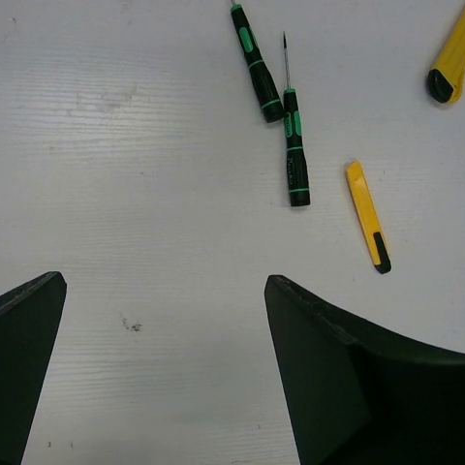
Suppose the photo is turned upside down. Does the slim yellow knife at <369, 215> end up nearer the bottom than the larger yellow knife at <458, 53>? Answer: no
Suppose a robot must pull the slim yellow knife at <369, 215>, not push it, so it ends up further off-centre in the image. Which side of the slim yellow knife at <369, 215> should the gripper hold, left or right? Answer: right
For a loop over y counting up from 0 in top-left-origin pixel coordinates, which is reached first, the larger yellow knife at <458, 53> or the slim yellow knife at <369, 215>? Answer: the larger yellow knife
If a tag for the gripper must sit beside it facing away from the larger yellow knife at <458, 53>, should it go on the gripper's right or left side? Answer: left
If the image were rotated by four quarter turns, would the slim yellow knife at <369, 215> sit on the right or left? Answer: right
